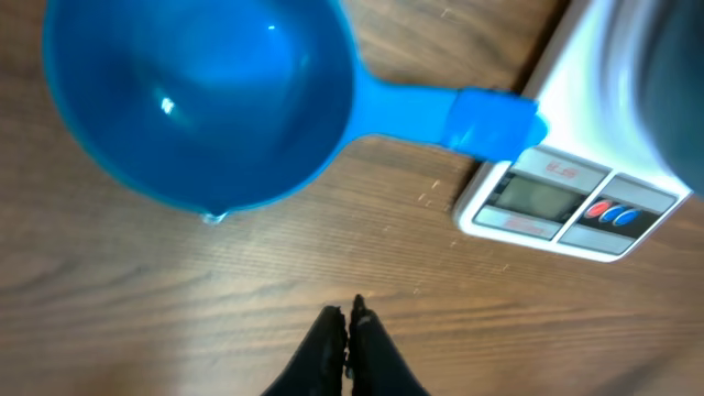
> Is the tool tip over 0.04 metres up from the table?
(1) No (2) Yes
(2) Yes
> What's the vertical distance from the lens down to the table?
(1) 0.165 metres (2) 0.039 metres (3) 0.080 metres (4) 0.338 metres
(1) 0.165 metres
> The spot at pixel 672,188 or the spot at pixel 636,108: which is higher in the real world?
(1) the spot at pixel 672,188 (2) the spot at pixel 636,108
(2) the spot at pixel 636,108
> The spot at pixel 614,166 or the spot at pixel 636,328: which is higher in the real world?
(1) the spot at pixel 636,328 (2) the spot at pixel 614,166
(2) the spot at pixel 614,166
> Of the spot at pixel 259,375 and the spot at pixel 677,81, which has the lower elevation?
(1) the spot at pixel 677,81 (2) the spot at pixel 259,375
(2) the spot at pixel 259,375
